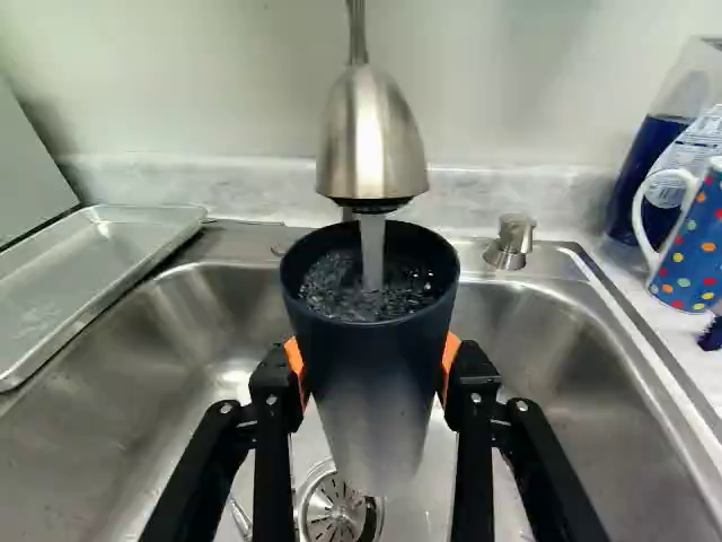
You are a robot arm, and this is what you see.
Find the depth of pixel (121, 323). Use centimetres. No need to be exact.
30 cm.
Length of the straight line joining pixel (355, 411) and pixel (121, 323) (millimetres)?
321 mm.
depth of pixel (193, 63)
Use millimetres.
349 mm.
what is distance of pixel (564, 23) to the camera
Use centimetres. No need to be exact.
28 cm.
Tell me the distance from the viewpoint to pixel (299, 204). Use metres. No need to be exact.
0.43 m.
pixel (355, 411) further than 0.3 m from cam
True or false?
False.
